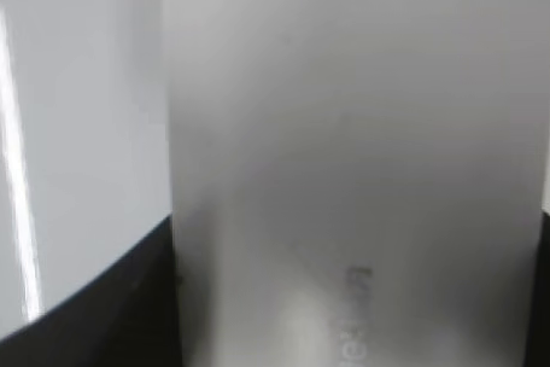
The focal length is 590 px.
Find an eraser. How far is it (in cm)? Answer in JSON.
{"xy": [356, 156], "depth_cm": 9.6}
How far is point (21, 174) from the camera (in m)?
0.176
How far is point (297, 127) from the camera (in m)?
0.096
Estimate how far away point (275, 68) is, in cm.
9.4
